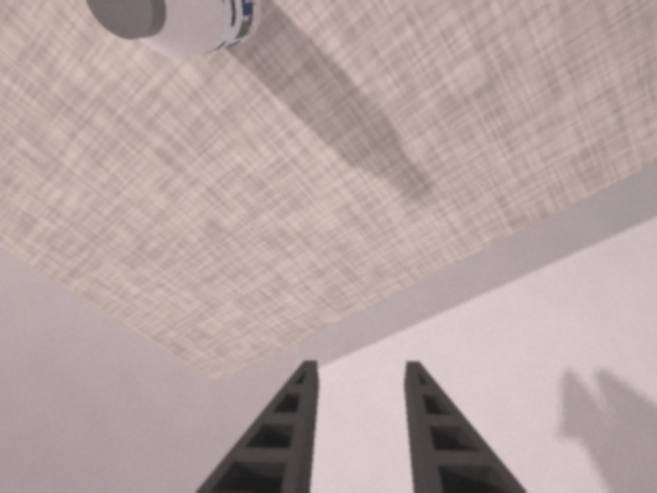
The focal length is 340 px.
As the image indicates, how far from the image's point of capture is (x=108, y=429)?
2.290 meters

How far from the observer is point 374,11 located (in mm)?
266

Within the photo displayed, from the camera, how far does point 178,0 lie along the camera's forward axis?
17.6 centimetres

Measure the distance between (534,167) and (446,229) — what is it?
0.106 m

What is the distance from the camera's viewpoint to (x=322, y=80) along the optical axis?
0.299 metres

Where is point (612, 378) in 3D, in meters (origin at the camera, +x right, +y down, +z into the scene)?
(0.319, 0.148, 0.354)

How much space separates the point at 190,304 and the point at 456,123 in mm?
405

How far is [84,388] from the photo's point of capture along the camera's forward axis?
2019mm

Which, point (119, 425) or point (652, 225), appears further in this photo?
point (119, 425)

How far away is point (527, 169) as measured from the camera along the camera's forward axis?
324 millimetres

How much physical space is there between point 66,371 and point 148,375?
44.9cm

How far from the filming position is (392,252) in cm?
39.8

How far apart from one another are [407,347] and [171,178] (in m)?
0.450

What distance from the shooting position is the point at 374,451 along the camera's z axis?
0.493 metres

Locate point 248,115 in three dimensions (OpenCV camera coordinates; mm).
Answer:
(-74, -123, 324)

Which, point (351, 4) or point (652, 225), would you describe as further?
point (652, 225)

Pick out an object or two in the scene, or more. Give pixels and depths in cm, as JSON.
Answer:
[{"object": "bottle", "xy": [179, 23], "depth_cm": 18.3}]

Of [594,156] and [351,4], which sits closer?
[351,4]
